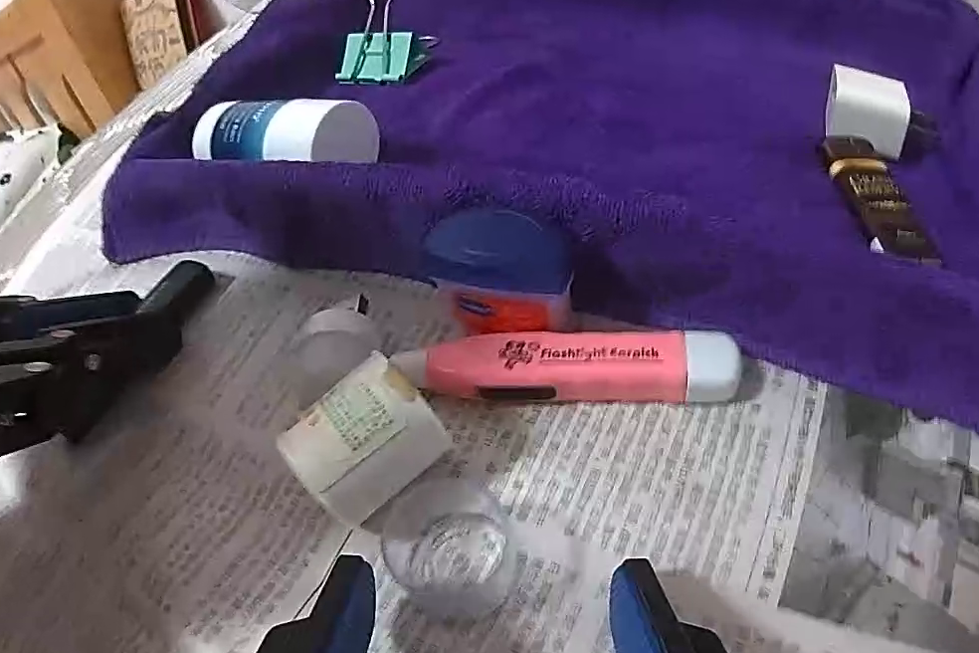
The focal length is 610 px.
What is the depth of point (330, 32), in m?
0.27
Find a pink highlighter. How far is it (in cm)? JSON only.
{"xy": [579, 367], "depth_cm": 14.4}
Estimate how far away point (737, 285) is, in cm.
13.4
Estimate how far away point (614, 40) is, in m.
0.25
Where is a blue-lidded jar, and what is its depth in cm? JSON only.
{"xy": [499, 268], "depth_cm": 13.9}
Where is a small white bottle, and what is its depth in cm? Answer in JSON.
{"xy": [365, 447], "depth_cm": 13.0}
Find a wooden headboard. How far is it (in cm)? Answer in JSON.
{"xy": [52, 29], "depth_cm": 57.2}
